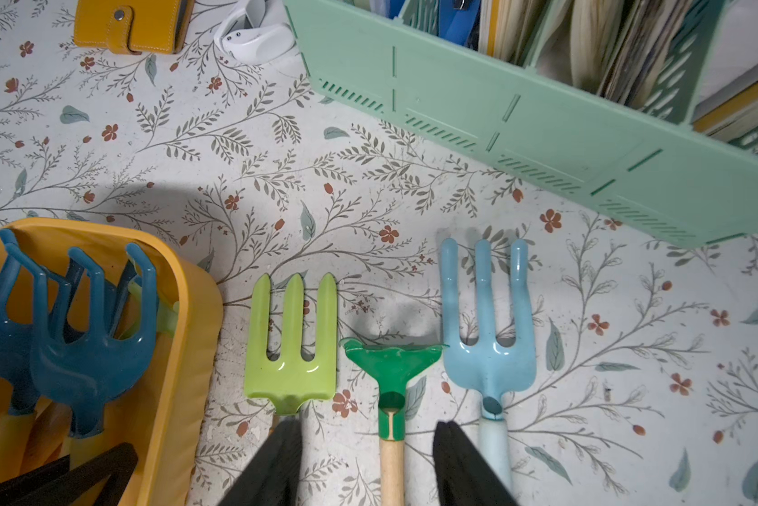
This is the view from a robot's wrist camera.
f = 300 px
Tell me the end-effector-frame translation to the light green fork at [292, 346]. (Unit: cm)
6.3 centimeters left, 7.2 centimeters down and 12.3 centimeters forward
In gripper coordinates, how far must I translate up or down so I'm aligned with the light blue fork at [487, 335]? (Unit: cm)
5.8 centimeters down
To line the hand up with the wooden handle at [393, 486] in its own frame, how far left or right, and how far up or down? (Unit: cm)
1.4 centimeters right and 12.6 centimeters down
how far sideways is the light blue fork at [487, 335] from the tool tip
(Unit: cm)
8.5 centimeters right
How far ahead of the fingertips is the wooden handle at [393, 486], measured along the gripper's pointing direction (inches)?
approx. 2.2 inches
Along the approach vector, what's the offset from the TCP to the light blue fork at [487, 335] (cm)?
approx. 12.0 centimeters
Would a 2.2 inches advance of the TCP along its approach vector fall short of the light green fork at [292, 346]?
yes
